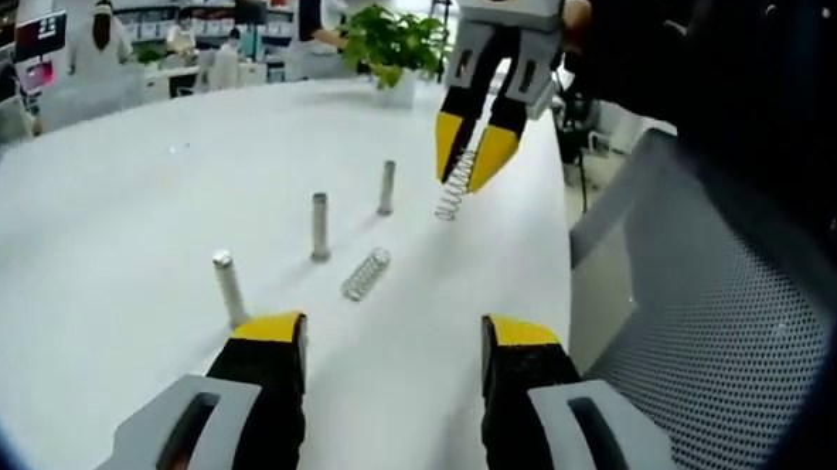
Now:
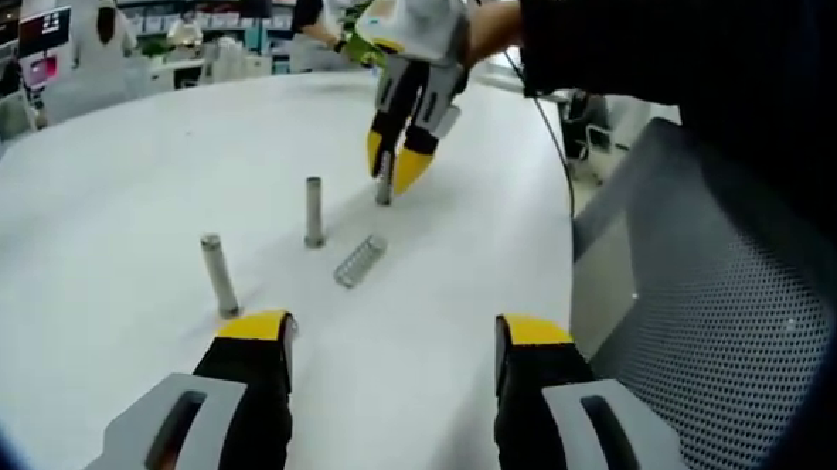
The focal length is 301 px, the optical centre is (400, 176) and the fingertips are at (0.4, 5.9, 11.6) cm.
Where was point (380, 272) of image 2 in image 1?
[384, 286]
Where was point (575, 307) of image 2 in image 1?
[575, 315]
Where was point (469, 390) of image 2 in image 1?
[461, 394]
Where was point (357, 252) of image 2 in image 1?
[363, 266]
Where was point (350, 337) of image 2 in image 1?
[355, 349]
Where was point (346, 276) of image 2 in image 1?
[352, 290]
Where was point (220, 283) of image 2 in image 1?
[232, 301]
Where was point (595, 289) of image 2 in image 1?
[593, 295]
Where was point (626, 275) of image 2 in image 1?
[624, 281]
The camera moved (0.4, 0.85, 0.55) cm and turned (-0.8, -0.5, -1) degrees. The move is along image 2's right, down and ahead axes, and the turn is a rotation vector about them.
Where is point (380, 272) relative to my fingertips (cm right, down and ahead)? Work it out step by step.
Same point in image 1: (384, 286)
Lens distortion: small
Without the rotation = (384, 286) rotated by (0.8, 0.5, 1) degrees = (385, 281)
Disparity in y = 281 - 272 = 9 px, too small to triangulate
Depth by eye ≈ 21.5 cm
Right of the camera ≈ -1.5 cm
Down from the camera ≈ 7.1 cm
From the fingertips = (right, down, depth) - fingertips = (-1.5, 7.1, 21.5) - (0.4, 5.9, 11.6) = (-1.9, 1.2, 9.9) cm
If I closed now, would that point be between the fingertips? no
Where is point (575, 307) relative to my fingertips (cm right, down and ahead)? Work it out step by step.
Same point in image 1: (575, 315)
Lens distortion: too large to triangulate
Depth by eye ≈ 22.1 cm
Right of the camera ≈ 16.0 cm
Down from the camera ≈ 12.0 cm
From the fingertips = (right, down, depth) - fingertips = (16.0, 12.0, 22.1) - (0.4, 5.9, 11.6) = (15.6, 6.1, 10.5) cm
If I closed now, would that point be between the fingertips? no
